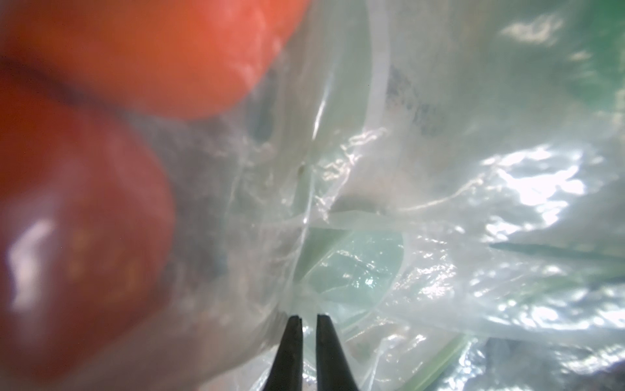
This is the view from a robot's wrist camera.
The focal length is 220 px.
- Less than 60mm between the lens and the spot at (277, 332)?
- no
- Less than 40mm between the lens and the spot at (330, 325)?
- no
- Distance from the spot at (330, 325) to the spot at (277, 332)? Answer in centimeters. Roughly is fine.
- Estimated: 7cm.
